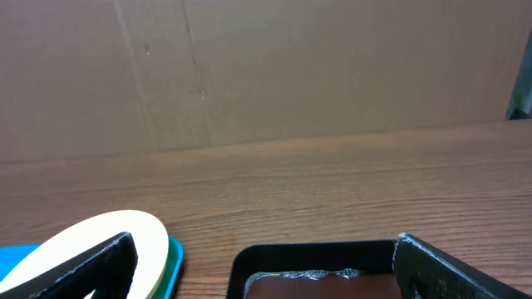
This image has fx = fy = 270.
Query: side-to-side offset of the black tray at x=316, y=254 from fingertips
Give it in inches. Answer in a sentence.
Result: The off-center distance of the black tray at x=316, y=254 from the gripper centerline is 2.1 in right.
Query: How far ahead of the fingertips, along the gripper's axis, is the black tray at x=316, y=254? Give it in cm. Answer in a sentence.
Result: For the fingertips to be even with the black tray at x=316, y=254, the arm must advance 13.5 cm.
